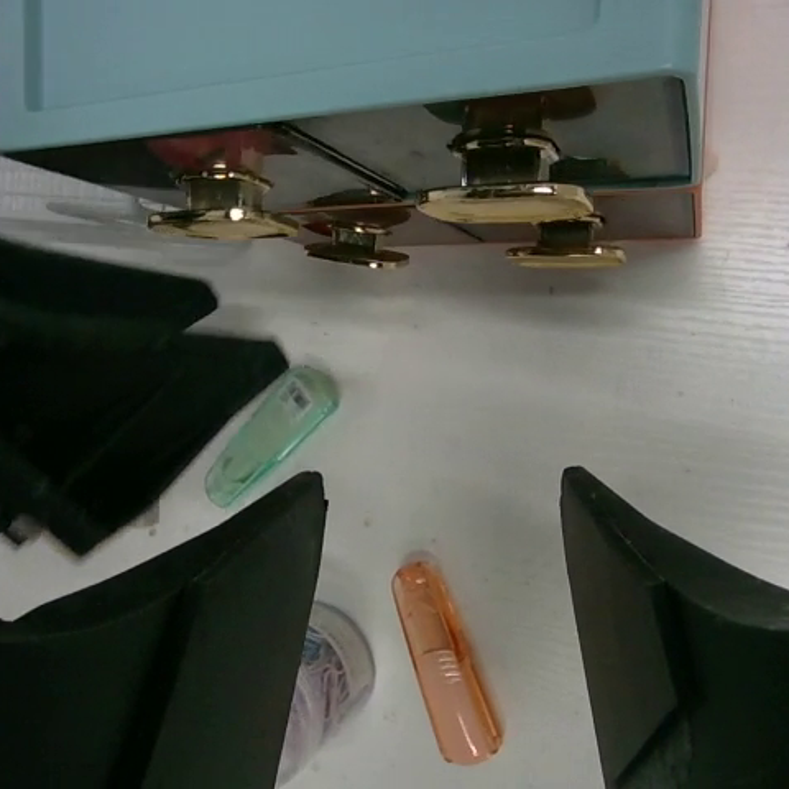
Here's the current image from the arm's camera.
Query: If someone blew on the green case @ (268, 434) from the side facing away from the middle of the photo, which way would it drift in the image, right or left?
a: right b: left
Result: a: right
Query: Would nudging the camera rightward bring the green case @ (268, 434) closer to the middle of the view?
a: no b: yes
Result: a: no
